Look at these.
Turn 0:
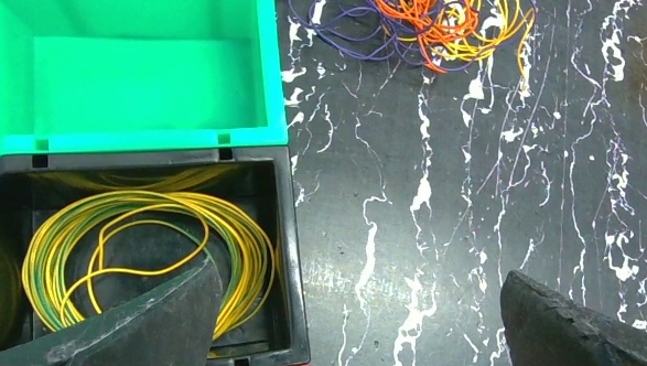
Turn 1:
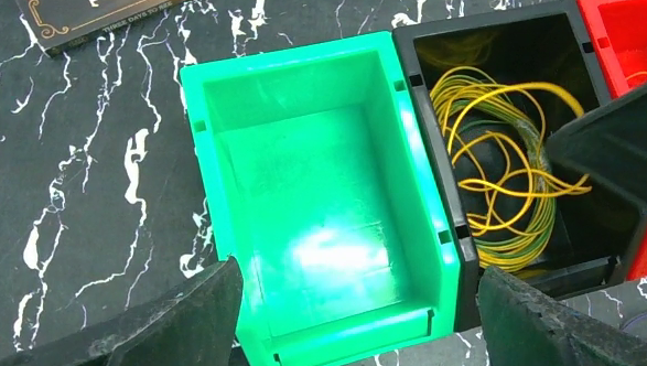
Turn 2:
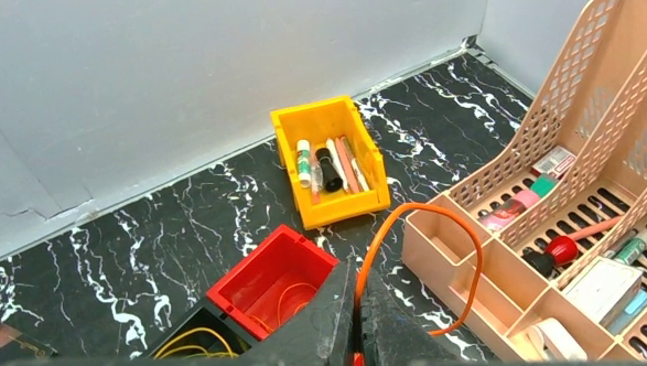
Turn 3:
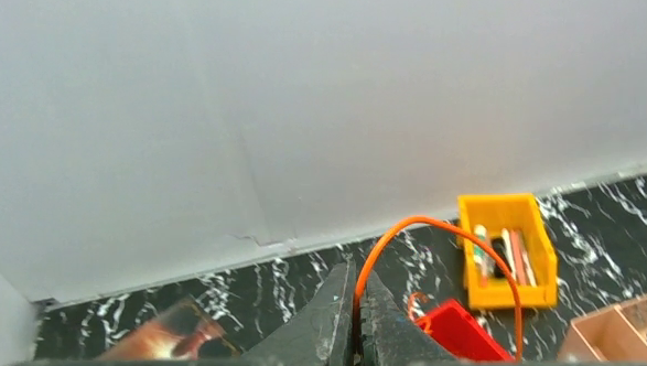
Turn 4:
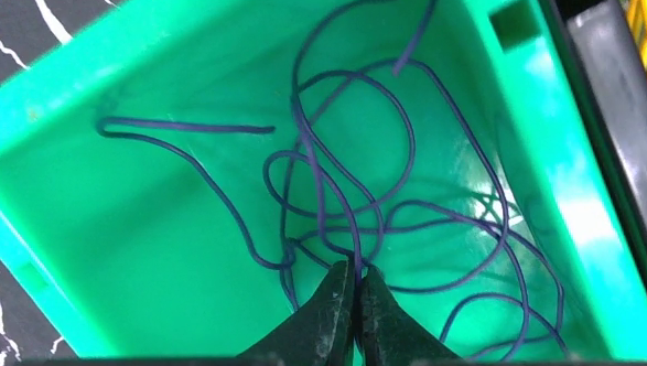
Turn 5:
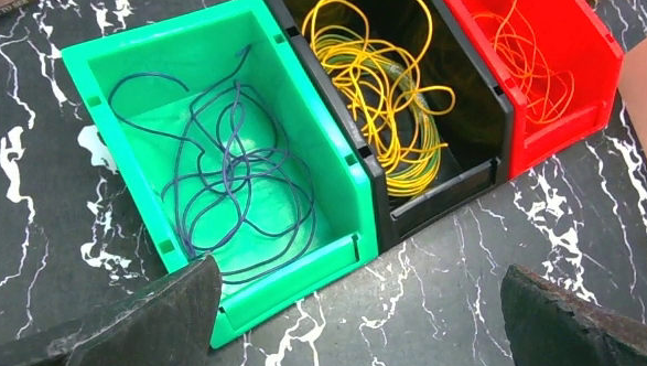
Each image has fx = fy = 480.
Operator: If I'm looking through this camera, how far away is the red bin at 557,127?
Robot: around 36.0 cm
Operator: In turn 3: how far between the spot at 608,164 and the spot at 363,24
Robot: around 55.6 cm
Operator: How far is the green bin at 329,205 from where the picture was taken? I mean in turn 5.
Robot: around 32.8 cm
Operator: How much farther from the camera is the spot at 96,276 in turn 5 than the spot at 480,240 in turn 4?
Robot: 14.9 cm
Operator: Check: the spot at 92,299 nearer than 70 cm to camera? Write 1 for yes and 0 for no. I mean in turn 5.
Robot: 1
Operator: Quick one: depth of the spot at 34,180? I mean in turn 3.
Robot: around 67.5 cm
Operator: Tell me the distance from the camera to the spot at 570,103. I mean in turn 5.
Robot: around 39.8 cm
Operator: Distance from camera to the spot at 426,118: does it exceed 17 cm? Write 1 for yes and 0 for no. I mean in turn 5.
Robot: 1
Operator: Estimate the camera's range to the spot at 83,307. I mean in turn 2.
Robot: around 59.7 cm
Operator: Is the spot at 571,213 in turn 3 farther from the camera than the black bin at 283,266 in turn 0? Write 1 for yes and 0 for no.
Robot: 1
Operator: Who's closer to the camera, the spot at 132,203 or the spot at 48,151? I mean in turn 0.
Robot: the spot at 48,151
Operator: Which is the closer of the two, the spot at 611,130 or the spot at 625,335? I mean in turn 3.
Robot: the spot at 625,335
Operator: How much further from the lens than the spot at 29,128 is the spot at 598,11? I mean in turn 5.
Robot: around 14.4 cm
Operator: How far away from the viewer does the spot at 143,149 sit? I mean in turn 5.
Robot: around 34.1 cm
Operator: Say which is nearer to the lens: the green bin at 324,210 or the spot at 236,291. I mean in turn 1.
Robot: the spot at 236,291
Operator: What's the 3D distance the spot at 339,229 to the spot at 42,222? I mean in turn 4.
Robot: around 9.2 cm
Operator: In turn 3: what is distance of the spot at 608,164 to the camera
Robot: around 84.9 cm
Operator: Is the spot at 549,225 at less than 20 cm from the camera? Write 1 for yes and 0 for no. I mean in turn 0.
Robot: 0
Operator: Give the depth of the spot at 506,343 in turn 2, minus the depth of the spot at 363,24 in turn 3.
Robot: -14.1 cm
